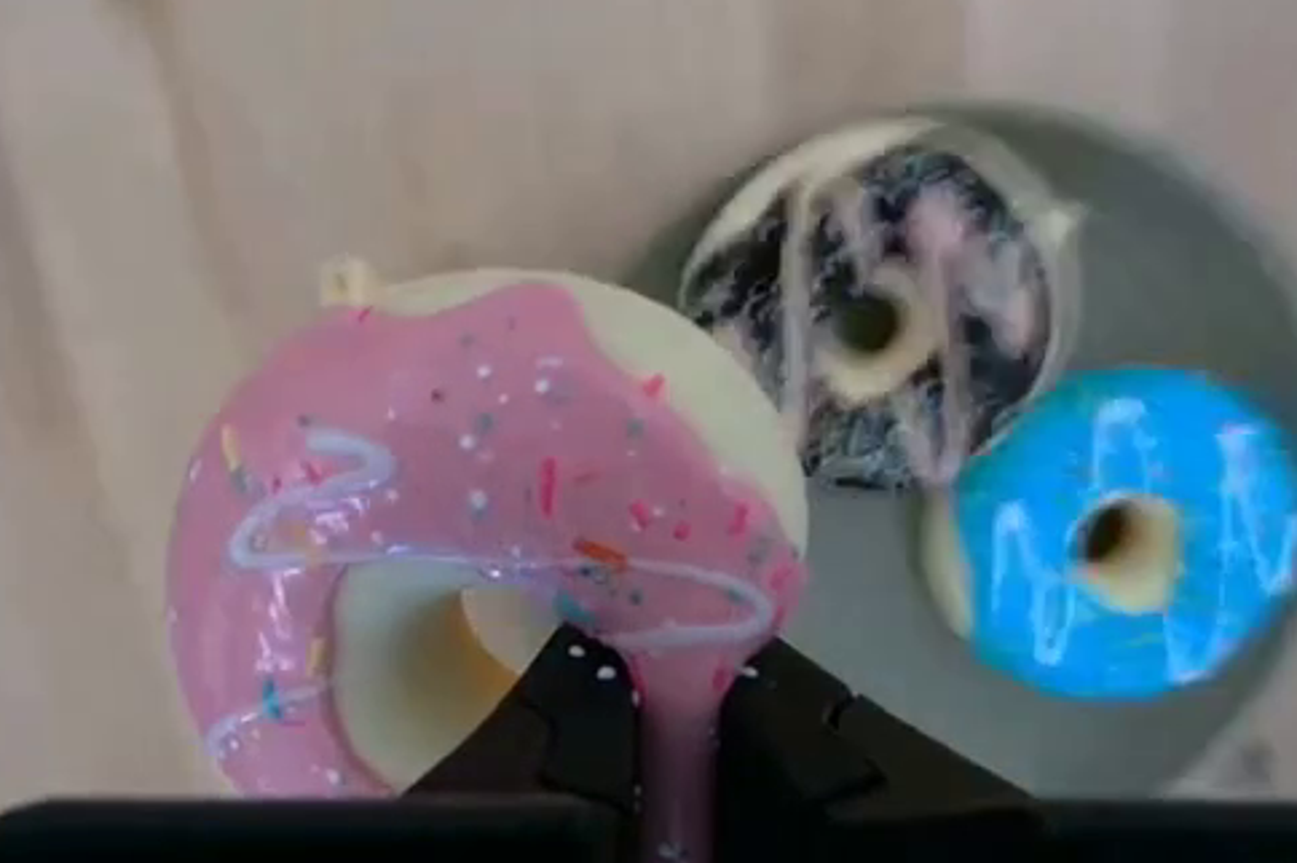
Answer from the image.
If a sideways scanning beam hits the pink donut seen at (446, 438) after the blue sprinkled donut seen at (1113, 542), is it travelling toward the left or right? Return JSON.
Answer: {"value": "left"}
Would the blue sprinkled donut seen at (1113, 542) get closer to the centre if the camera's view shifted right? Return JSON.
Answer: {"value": "yes"}
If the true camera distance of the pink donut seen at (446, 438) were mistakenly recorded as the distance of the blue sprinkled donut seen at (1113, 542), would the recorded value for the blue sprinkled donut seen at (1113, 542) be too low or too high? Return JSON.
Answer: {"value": "too low"}
